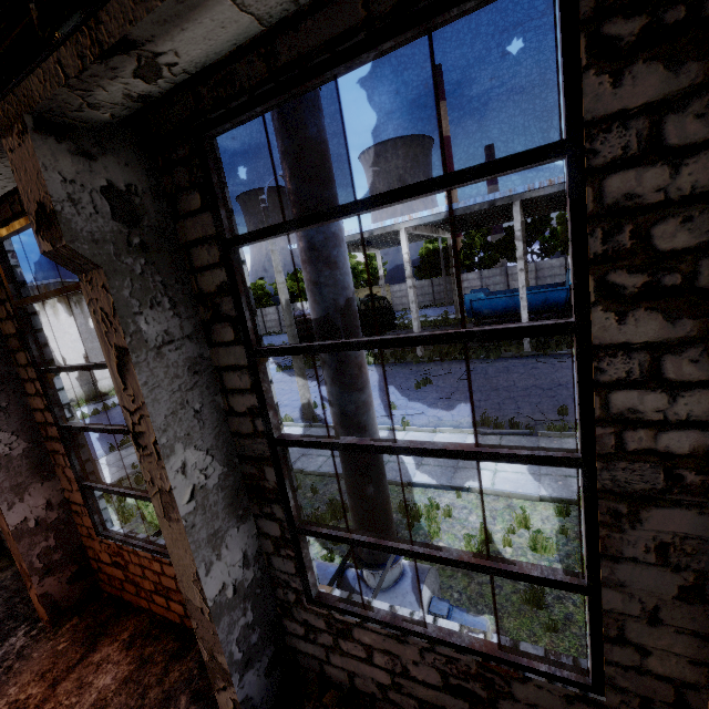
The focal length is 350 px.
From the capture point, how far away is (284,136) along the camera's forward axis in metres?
3.81

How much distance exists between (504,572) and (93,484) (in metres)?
6.33

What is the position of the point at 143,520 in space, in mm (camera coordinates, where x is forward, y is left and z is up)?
(9695, 5772, -4530)

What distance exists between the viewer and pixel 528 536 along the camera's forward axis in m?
6.86

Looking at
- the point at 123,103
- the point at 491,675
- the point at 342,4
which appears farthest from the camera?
the point at 491,675

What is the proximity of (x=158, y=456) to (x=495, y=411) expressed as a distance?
1158 centimetres

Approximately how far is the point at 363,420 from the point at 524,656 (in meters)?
2.67

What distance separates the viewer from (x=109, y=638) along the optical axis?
18.9ft

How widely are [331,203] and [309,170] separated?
404mm

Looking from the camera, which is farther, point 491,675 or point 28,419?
point 28,419

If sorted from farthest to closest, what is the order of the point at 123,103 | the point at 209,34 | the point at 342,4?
1. the point at 123,103
2. the point at 342,4
3. the point at 209,34

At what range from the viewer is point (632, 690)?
8.89ft

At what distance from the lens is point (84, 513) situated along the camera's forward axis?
6211 millimetres

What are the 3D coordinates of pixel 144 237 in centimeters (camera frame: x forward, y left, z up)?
(322, 190, 106)

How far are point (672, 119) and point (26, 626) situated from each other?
417 inches

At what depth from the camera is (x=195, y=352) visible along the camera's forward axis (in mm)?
3617

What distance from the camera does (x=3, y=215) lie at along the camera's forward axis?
15.8 ft

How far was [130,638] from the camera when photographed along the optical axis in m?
5.67

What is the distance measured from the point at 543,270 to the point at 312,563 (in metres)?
44.4

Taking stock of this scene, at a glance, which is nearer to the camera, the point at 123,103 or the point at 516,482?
the point at 123,103

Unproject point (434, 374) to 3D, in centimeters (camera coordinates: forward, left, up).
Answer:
(1777, -403, -103)

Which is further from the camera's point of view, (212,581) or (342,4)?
(212,581)

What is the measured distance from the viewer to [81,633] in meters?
5.94
